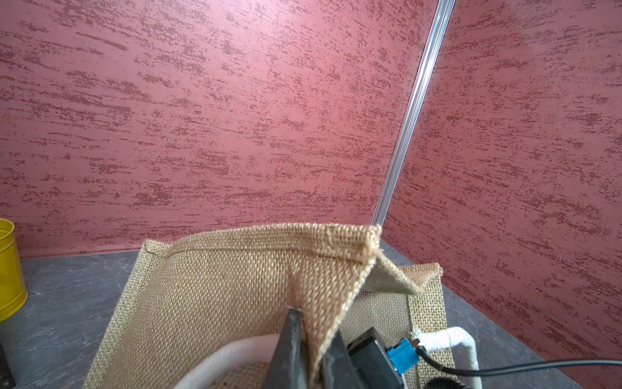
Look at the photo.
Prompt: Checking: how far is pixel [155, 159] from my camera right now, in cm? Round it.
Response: 47

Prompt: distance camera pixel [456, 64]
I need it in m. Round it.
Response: 0.69

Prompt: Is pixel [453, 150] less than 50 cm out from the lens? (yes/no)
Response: No

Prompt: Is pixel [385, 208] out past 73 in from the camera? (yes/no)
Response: No

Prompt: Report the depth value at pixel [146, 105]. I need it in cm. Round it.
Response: 43

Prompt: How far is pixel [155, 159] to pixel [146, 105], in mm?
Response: 101

